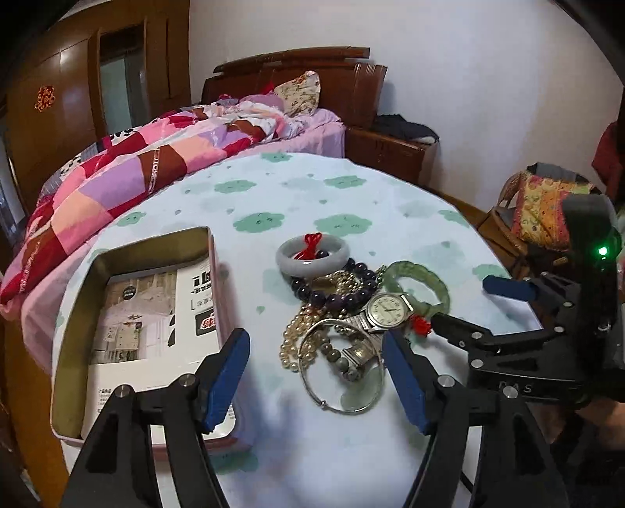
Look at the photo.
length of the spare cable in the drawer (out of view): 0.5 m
Question: The wooden nightstand at (387,152) is it farther from camera than the point at (420,301)? (Y/N)
Answer: Y.

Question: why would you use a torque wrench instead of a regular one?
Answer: It lets you tighten a fastener to a set torque so you don't over- or under-tighten it.

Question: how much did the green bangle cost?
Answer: Can't tell the price of the bangle from a photo.

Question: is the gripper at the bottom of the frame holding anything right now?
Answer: No, its blue-tipped fingers are open and not gripping anything.

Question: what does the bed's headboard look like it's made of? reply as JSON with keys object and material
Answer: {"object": "headboard", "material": "wood"}

Question: Distance of the patchwork quilt at (129,168) from the lens (centimeters)? Reply in plain English.
Answer: Seen from the camera, the patchwork quilt at (129,168) lies at a depth of 60.6cm.

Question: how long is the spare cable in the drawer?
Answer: The spare cable is 0.5 m long.

Question: depth from camera for the point at (161,218)
(in centimeters) Reply in plain English.
Answer: The point at (161,218) appears at a camera distance of 30.6cm.

Question: distance camera the cloth-covered table at (313,187)
(in centimeters) Reply in plain English.
Answer: The cloth-covered table at (313,187) has a depth from the camera of 36.3cm.

